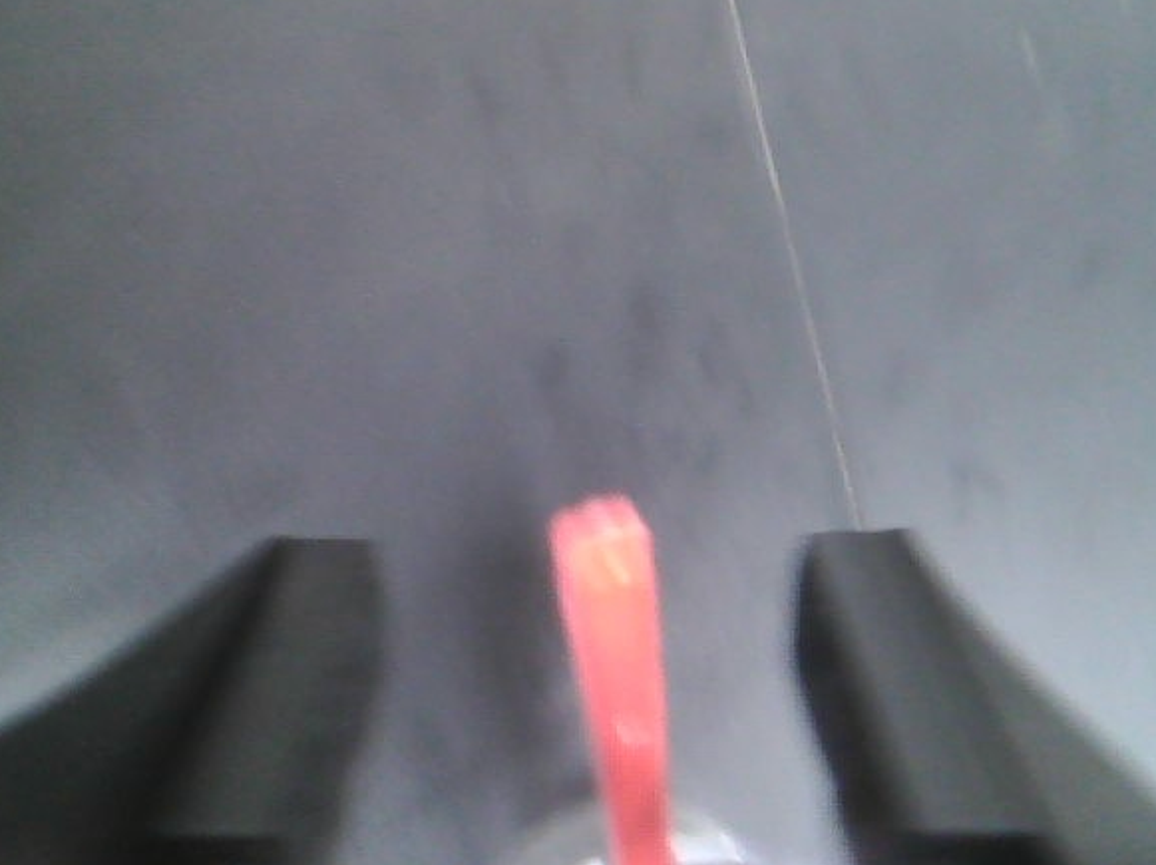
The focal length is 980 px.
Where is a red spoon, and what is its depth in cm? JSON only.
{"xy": [619, 605], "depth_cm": 12.0}
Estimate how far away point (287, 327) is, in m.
0.213
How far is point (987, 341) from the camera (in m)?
0.223
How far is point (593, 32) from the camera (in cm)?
24.0
